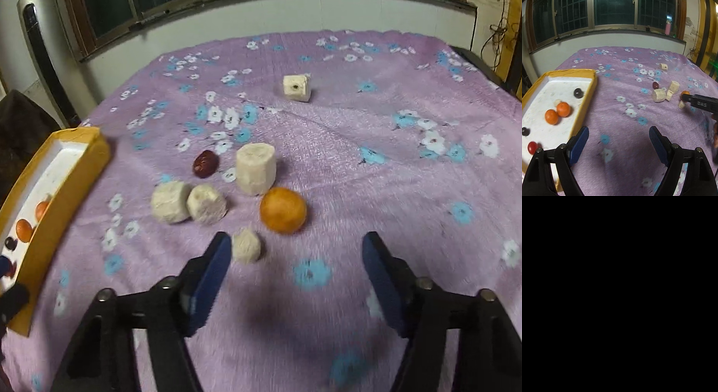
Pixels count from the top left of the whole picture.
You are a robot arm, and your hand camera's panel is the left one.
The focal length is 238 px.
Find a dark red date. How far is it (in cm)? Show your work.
Pixel: (205, 163)
Opposite edges: (194, 176), (216, 154)
Apparent span = √((216 - 194)² + (176 - 154)²) = 31 px
True span ≈ 2.8 cm
Depth = focal length · true span / apparent span = 238 · 2.8 / 31 = 21.5 cm
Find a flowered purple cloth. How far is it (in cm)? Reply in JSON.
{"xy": [414, 173], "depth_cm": 18.0}
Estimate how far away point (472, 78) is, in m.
0.26
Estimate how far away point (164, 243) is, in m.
0.16
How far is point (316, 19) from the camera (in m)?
0.96
